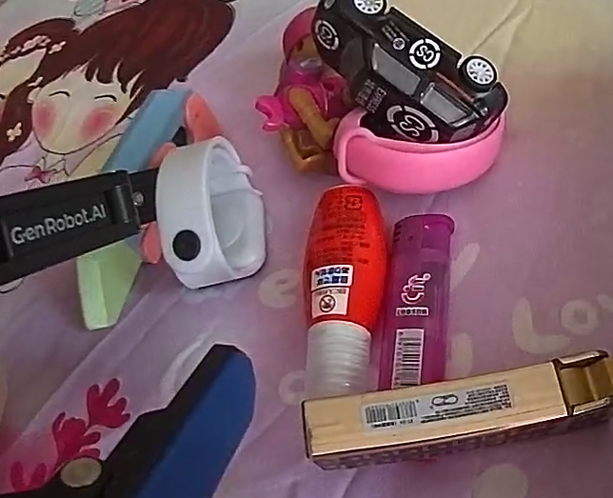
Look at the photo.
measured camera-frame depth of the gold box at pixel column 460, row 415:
13.3 centimeters
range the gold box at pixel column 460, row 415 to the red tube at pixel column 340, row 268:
6.4 centimeters
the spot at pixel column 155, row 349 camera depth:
20.7 centimeters
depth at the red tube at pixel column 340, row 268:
18.1 centimeters
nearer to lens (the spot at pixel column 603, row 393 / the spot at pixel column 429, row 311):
the spot at pixel column 603, row 393
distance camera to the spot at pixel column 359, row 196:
19.6 centimeters
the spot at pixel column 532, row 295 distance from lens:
16.8 centimeters
